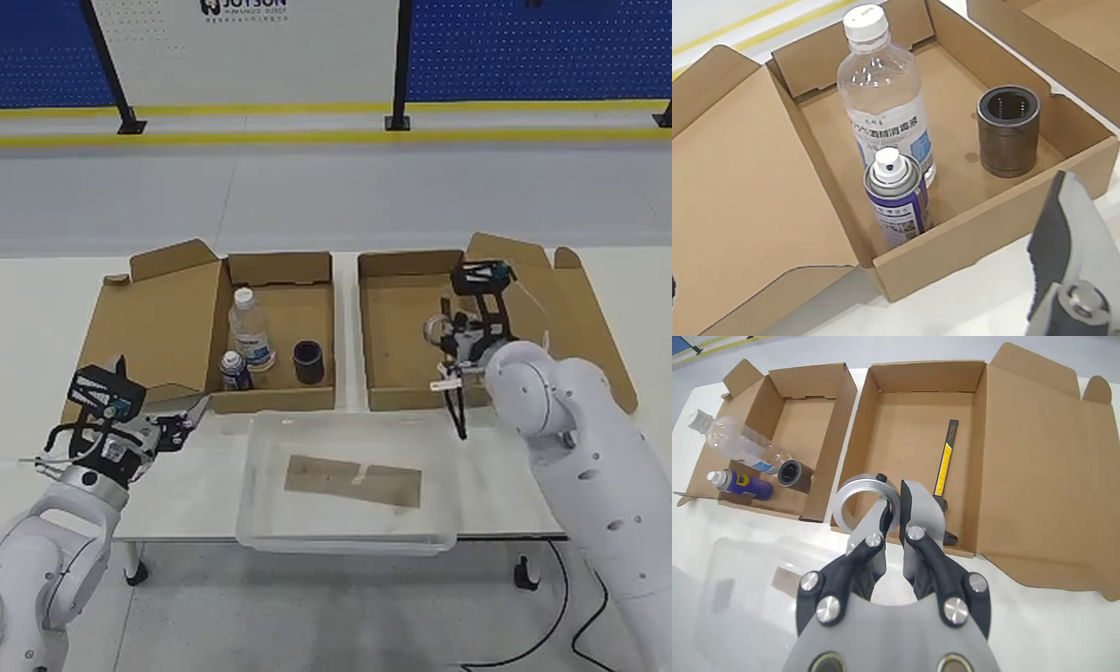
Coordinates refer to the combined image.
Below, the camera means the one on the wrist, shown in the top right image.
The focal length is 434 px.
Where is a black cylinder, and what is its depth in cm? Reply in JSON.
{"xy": [1007, 129], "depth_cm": 35.2}
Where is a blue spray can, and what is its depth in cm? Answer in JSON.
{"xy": [896, 197], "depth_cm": 30.4}
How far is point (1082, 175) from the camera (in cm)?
32.6
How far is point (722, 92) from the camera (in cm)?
52.8
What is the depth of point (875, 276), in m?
0.317
